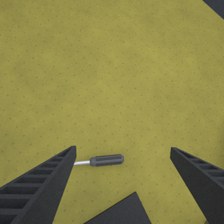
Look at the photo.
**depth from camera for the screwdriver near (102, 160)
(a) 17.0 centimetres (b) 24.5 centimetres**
(b) 24.5 centimetres

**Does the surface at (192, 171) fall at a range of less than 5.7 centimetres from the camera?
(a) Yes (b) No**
(b) No

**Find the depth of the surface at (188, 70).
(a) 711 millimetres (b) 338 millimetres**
(b) 338 millimetres

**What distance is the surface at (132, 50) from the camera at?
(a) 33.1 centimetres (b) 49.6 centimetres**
(a) 33.1 centimetres

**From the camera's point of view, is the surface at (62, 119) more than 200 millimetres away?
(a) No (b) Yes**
(b) Yes

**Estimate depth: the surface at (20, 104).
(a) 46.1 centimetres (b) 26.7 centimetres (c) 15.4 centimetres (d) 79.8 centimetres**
(b) 26.7 centimetres

